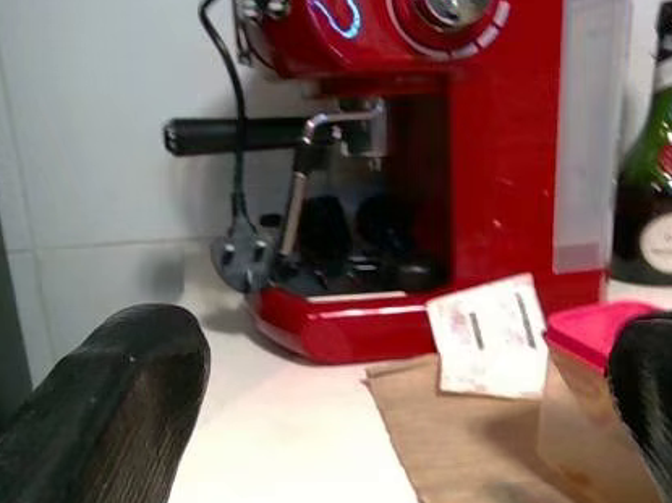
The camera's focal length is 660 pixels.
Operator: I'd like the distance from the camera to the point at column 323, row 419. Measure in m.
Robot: Its depth is about 0.356 meters.
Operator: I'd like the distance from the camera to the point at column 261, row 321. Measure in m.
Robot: Its depth is about 0.462 meters.
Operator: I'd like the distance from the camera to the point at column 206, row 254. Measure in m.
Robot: Its depth is about 0.633 meters.
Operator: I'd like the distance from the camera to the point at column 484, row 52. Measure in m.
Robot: Its depth is about 0.400 meters.
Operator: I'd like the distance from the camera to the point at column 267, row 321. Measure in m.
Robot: Its depth is about 0.454 meters.
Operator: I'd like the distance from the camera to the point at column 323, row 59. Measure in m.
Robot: Its depth is about 0.401 meters.
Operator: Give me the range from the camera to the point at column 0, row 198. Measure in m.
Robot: 0.606 meters from the camera.
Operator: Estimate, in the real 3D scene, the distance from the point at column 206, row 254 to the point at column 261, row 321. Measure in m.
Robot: Best guess: 0.191 meters.
